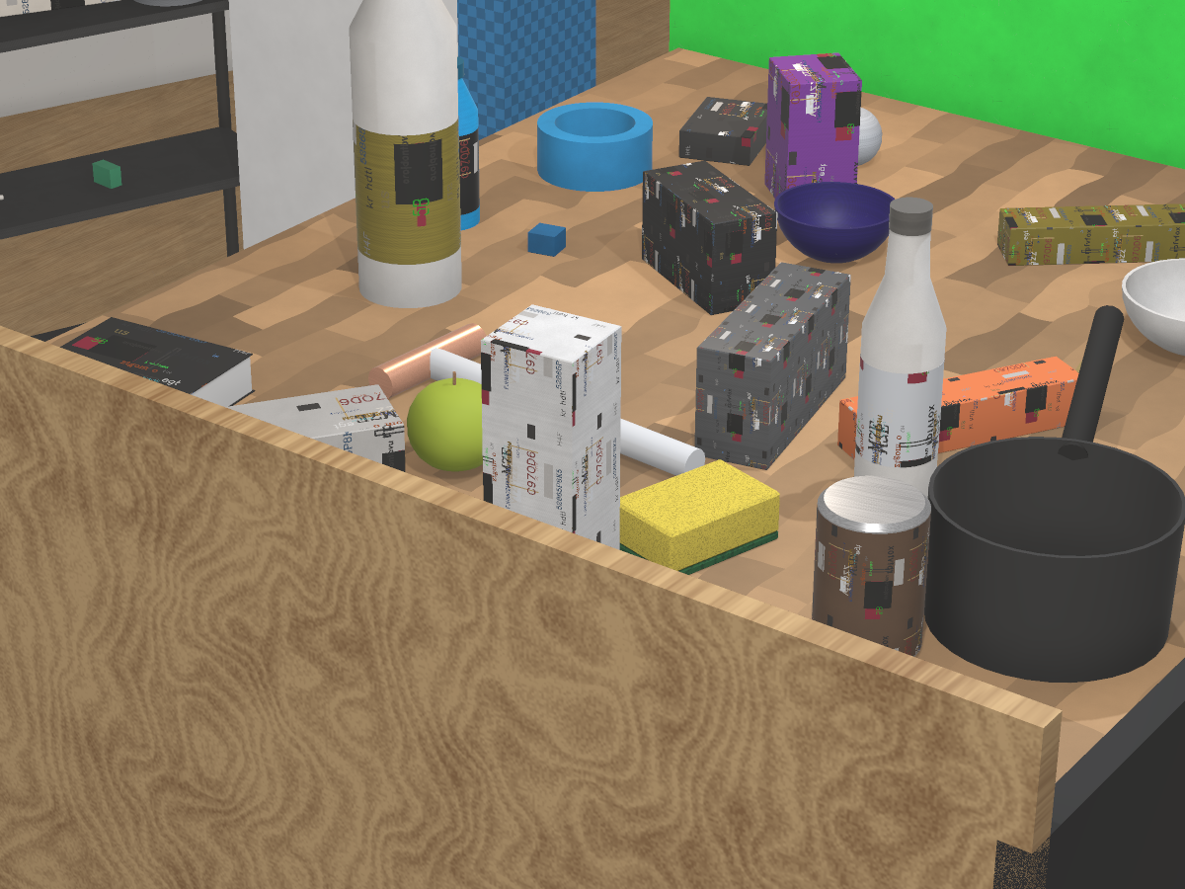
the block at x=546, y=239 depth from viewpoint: 2.40m.
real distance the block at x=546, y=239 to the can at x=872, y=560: 0.73m.
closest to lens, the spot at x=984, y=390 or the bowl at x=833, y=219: The spot at x=984, y=390.
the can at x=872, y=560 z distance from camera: 1.76m.
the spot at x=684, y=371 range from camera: 2.20m.
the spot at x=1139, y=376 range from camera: 2.19m.
